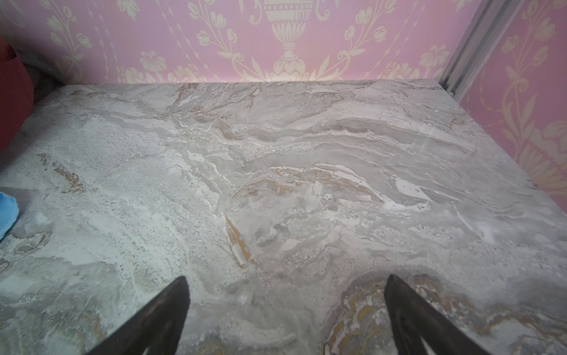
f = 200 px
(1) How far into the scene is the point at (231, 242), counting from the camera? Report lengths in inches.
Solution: 7.3 in
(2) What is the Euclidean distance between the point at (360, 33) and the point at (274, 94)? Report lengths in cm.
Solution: 18.5 cm
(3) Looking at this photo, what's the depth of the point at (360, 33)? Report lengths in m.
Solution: 0.358 m
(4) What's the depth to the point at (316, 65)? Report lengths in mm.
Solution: 398 mm
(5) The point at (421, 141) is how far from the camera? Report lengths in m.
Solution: 0.266 m
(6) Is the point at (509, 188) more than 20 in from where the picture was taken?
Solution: No
